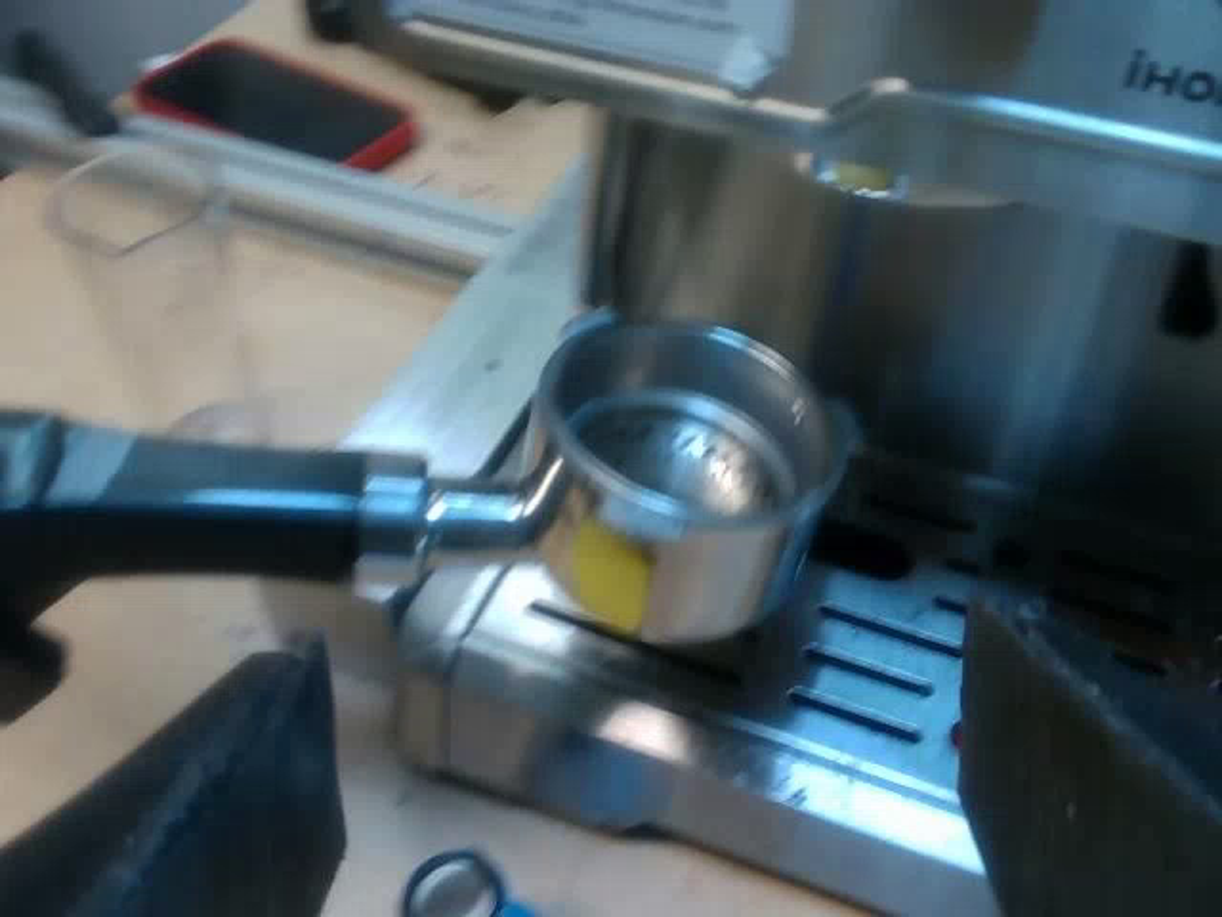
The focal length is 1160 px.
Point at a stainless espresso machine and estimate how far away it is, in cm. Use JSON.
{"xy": [1051, 373], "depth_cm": 34.5}
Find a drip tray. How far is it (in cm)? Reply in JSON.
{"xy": [787, 746], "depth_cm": 31.2}
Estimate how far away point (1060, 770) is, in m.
0.092
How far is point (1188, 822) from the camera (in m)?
0.076
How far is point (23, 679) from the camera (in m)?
0.222
